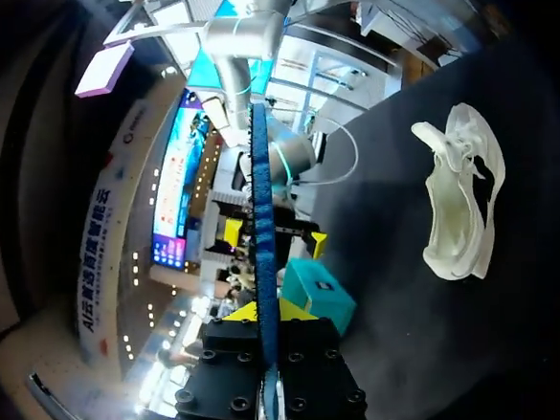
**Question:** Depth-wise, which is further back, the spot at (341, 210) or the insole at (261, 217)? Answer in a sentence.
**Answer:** The spot at (341, 210), it's more distant.

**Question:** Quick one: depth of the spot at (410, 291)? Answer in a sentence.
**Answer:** I'd estimate 324 millimeters.

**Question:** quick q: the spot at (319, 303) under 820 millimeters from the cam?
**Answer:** yes

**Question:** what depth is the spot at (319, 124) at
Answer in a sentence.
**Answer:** Its depth is about 4232 millimeters.

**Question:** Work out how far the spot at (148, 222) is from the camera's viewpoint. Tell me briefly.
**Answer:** Depth: 6207 millimeters.

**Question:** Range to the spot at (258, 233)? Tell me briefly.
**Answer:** 72 millimeters.

